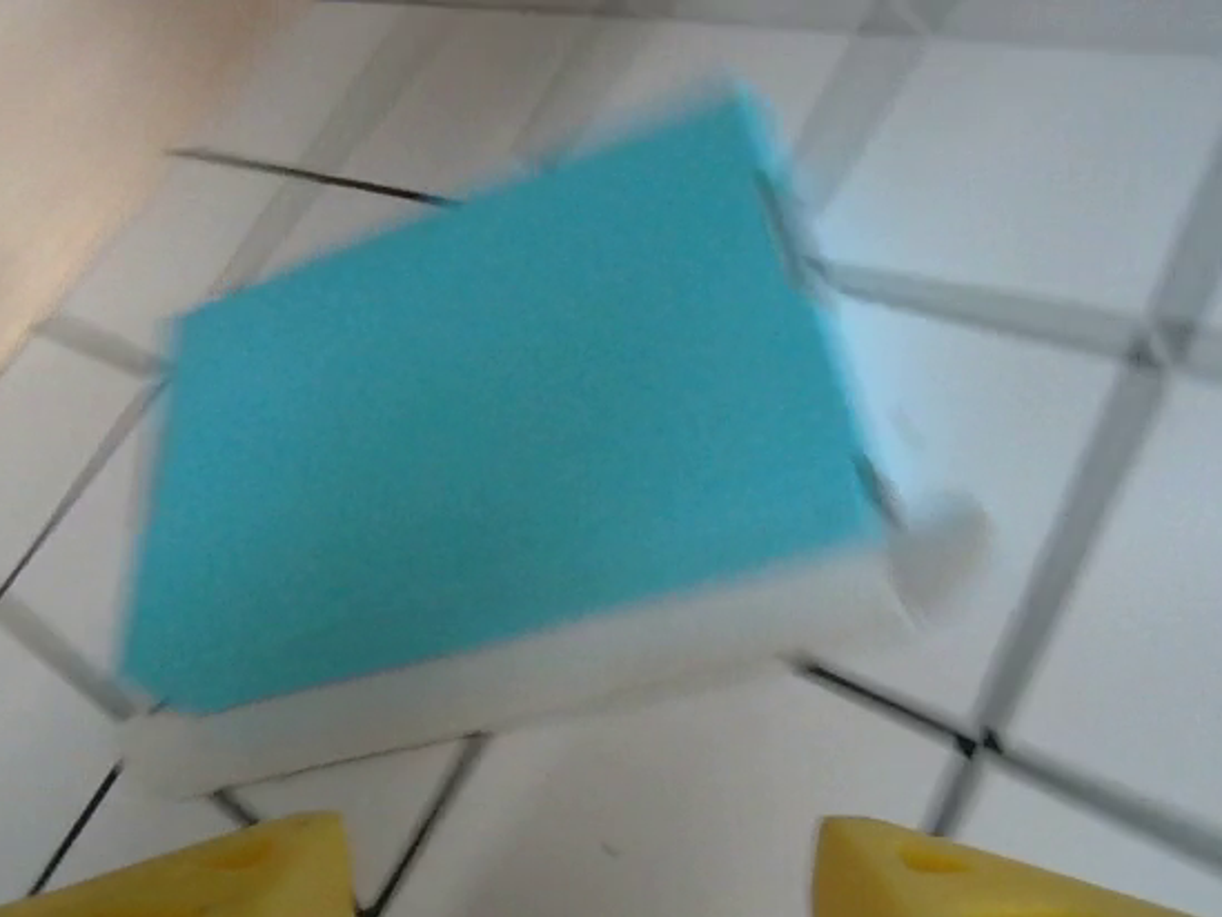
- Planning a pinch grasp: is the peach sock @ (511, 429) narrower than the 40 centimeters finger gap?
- No peach sock in view.
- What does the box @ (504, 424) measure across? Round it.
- ~20 centimeters.
